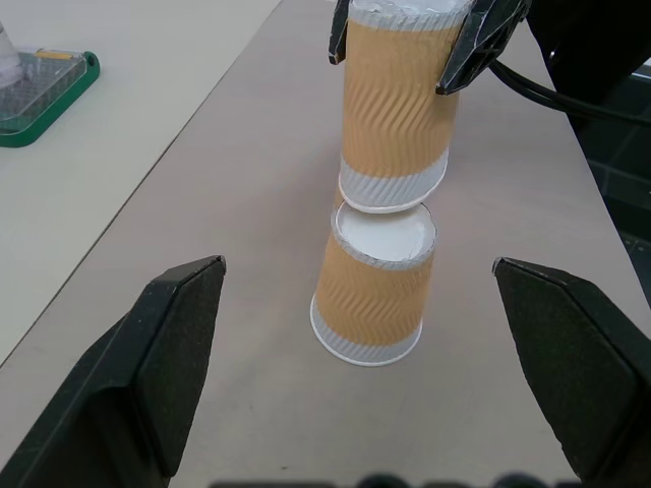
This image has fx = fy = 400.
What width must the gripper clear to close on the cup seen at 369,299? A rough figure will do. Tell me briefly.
6 centimetres or so.
